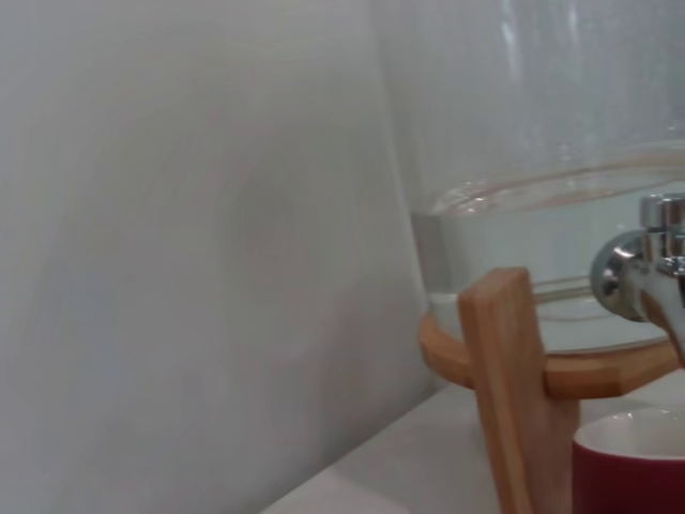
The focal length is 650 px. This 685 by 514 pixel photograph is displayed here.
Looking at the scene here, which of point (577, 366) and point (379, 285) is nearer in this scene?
point (577, 366)

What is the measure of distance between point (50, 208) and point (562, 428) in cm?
25.1

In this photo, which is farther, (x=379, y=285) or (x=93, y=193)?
(x=379, y=285)

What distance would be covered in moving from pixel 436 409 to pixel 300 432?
0.105m

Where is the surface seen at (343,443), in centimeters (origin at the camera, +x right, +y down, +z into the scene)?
(0.5, 12.9, 45.6)

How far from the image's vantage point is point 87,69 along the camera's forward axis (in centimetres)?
32.1

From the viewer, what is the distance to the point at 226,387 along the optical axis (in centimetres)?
39.0

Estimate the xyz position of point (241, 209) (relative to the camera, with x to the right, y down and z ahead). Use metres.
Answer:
(-0.056, -0.030, 0.390)

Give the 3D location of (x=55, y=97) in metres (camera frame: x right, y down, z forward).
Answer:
(-0.133, -0.077, 0.312)

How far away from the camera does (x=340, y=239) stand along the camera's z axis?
44.7cm

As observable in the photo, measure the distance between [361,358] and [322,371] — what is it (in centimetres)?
3.7

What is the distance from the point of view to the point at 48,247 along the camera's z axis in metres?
0.315

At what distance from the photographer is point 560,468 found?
0.863 feet

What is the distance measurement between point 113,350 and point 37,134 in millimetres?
114

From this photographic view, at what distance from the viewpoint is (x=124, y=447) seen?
13.72 inches

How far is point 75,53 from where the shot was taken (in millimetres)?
316

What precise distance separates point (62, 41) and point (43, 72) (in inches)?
0.72

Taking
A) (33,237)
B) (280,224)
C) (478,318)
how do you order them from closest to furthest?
1. (478,318)
2. (33,237)
3. (280,224)

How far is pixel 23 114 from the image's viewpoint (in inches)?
11.92

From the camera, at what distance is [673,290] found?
0.694ft

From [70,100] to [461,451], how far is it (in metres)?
0.301

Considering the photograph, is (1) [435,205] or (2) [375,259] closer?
(1) [435,205]

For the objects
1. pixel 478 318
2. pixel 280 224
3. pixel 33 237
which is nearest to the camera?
pixel 478 318
